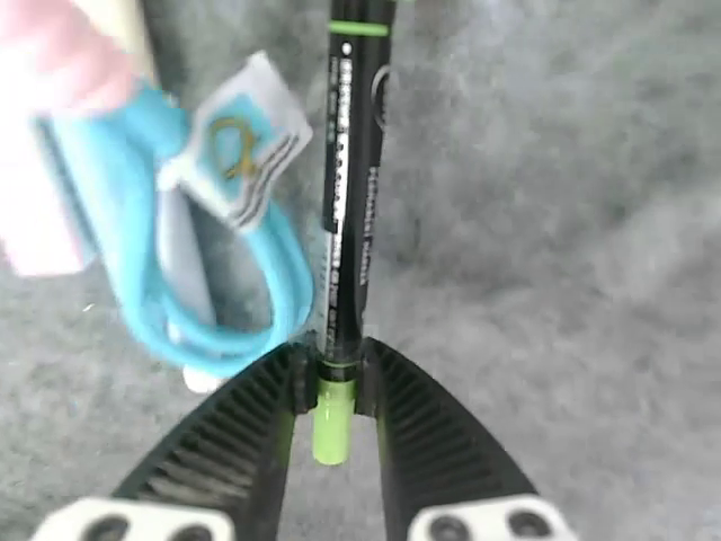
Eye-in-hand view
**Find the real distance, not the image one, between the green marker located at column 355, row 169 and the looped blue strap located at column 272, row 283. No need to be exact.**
47 millimetres

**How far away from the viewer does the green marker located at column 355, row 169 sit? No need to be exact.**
95 millimetres

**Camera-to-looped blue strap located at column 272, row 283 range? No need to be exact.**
130 millimetres

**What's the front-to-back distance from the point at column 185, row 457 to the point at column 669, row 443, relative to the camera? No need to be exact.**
72 millimetres

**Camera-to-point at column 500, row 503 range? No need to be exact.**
78 millimetres

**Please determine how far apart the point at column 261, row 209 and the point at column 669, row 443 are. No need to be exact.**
145 millimetres

